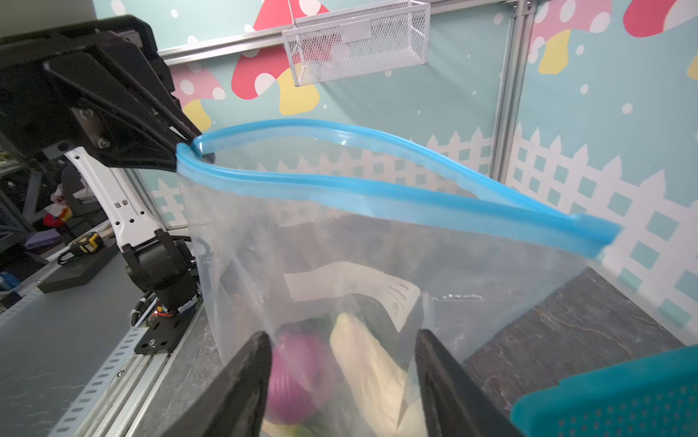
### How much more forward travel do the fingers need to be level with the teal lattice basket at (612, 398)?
4.5 cm

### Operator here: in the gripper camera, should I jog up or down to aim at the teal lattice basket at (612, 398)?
down

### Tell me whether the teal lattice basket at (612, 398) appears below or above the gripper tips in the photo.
below

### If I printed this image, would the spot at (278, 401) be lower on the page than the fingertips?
yes

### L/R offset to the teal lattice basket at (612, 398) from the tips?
right 21.2 cm

